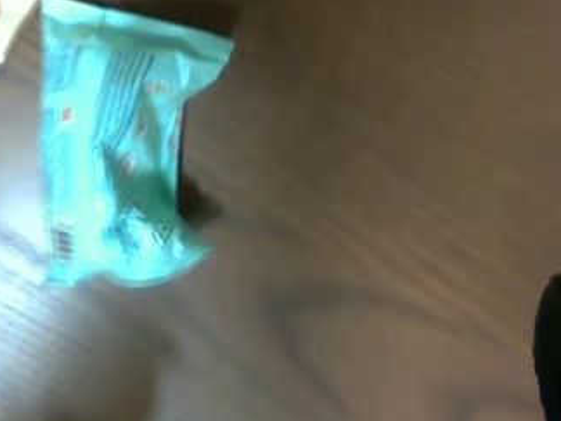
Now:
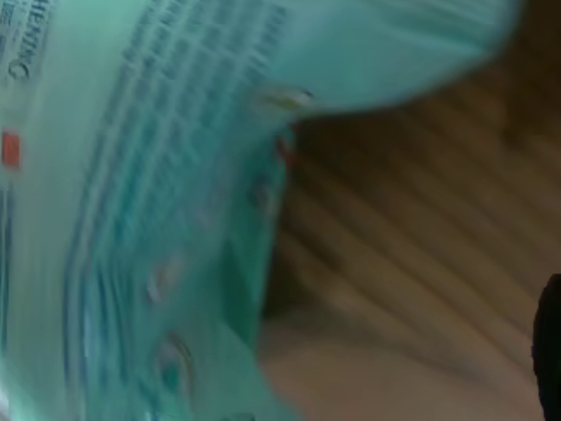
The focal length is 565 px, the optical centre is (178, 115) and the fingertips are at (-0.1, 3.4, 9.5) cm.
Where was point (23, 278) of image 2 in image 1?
[74, 166]
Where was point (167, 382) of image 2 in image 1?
[131, 208]
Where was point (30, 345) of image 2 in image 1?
[76, 190]
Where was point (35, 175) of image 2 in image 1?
[76, 121]
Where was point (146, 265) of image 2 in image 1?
[120, 153]
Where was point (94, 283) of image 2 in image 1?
[100, 161]
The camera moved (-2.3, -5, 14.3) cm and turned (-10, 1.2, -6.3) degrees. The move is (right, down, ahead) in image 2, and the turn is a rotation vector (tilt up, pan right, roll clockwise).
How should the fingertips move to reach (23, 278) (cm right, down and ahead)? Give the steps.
In image 1: (74, 166)
Lens distortion: small
With the camera's turn undone = (74, 166) rotated by (10, -1.2, 6.3) degrees = (62, 55)
Parallax in y = 55 − 278 = -223 px
Pixels from centre = 55 − 115 = -60 px
Depth = (focal length × move down − pixels from centre × move ahead) ÷ parallax = (565 × (-5) − (-60) × 14.3) ÷ (-223) = (-2825 − (-858)) ÷ (-223) = -1967 ÷ (-223) = 8.8 cm
Right of the camera = (x − centre x) × depth ÷ focal length = (23 − 178) × 8.8 ÷ 565 = -2.4 cm
Down from the camera = (y − centre y) × depth ÷ focal length = (278 − 115) × 8.8 ÷ 565 = 2.5 cm
Offset = (right, down, depth) − fingertips = (-2.4, 2.5, 8.8) − (-0.1, 3.4, 9.5) = (-2.3, -0.9, -0.7) cm
Would closing now pinch that exact spot? maybe
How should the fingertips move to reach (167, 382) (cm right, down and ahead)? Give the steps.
In image 1: (131, 208)
Lens distortion: small
With the camera's turn undone = (131, 208) rotated by (10, -1.2, 6.3) degrees = (115, 103)
Parallax in y = 103 − 382 = -279 px
Pixels from centre = 103 − 115 = -12 px
Depth = (focal length × move down − pixels from centre × move ahead) ÷ parallax = (565 × (-5) − (-12) × 14.3) ÷ (-279) = (-2825 − (-171.6)) ÷ (-279) = -2653.4 ÷ (-279) = 9.5 cm
Right of the camera = (x − centre x) × depth ÷ focal length = (167 − 178) × 9.5 ÷ 565 = -0.2 cm
Down from the camera = (y − centre y) × depth ÷ focal length = (382 − 115) × 9.5 ÷ 565 = 4.5 cm
Offset = (right, down, depth) − fingertips = (-0.2, 4.5, 9.5) − (-0.1, 3.4, 9.5) = (-0.1, 1.1, 0.0) cm
Would closing now pinch that exact spot? maybe
